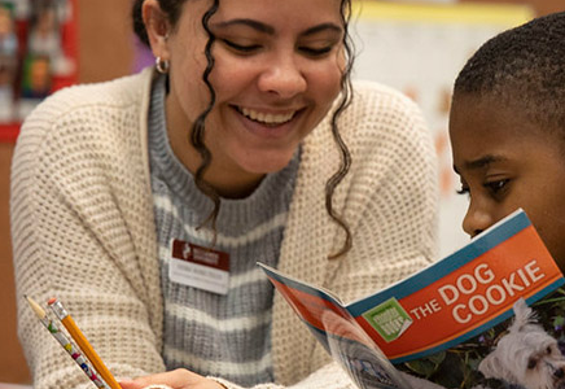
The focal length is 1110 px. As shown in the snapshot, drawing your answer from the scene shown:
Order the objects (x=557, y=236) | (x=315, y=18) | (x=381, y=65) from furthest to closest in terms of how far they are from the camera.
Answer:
(x=381, y=65), (x=315, y=18), (x=557, y=236)

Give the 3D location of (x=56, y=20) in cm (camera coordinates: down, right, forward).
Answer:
(-37, -48, 237)

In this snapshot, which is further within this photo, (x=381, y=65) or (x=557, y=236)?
(x=381, y=65)

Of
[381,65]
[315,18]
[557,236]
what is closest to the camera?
[557,236]

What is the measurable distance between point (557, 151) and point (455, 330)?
0.93ft

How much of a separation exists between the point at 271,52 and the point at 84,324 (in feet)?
1.20

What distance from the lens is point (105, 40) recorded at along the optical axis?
7.91 ft

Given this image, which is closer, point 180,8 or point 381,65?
point 180,8

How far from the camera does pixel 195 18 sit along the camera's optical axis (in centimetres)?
128

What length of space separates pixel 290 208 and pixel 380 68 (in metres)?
1.34

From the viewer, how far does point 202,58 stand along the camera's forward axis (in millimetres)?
1269

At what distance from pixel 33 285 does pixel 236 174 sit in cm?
29

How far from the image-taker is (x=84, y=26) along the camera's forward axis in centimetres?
239

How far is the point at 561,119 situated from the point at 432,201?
390mm

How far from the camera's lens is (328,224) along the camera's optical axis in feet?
4.50

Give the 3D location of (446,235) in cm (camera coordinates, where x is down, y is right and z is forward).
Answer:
(10, 40, 272)

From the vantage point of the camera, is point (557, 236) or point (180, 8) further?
point (180, 8)

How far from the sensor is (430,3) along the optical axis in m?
2.71

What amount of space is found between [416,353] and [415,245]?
1.69 ft

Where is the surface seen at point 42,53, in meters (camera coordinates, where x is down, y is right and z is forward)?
(-0.30, -0.51, 2.36)

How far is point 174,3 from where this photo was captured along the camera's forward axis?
1339 millimetres

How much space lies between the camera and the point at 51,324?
903 millimetres

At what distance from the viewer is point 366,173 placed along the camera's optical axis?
4.55ft
